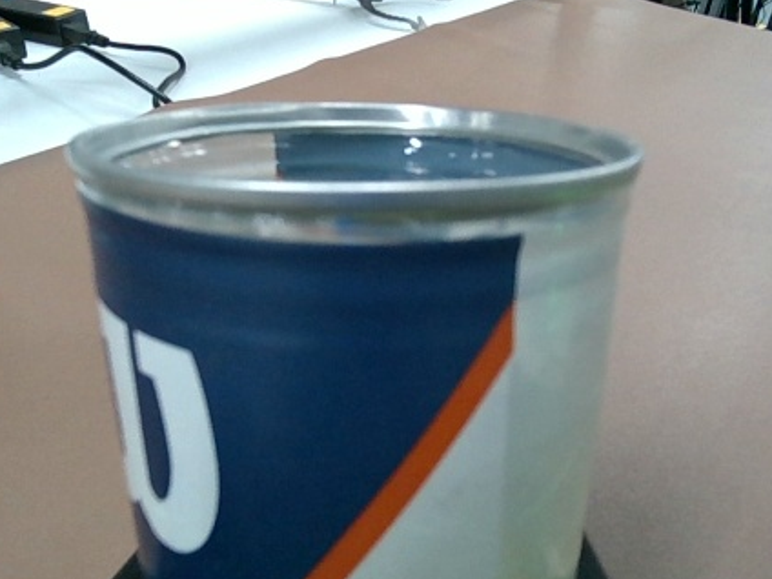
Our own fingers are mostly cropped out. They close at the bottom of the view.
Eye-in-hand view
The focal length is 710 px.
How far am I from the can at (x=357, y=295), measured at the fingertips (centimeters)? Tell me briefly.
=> approx 10.6 cm
